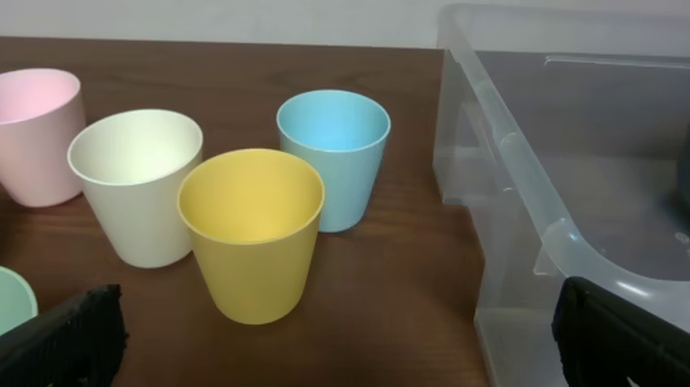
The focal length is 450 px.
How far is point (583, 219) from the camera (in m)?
0.353
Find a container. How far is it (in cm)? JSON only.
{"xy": [576, 87], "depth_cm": 37.6}
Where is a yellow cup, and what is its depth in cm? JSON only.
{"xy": [251, 194], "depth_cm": 27.9}
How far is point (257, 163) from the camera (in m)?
0.271
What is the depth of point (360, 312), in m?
0.280
